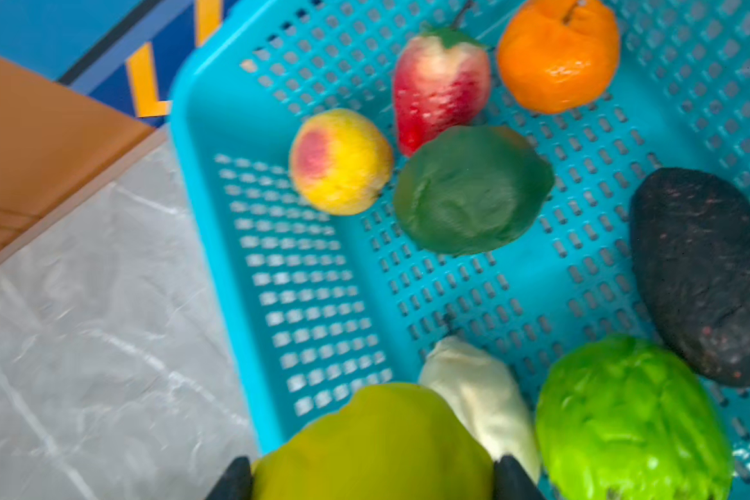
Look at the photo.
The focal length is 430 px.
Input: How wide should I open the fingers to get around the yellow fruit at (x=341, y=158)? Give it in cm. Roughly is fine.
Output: 6
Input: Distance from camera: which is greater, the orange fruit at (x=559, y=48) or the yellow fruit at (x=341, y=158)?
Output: yellow fruit
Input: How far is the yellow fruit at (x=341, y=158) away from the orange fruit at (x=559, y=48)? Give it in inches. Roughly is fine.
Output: 5
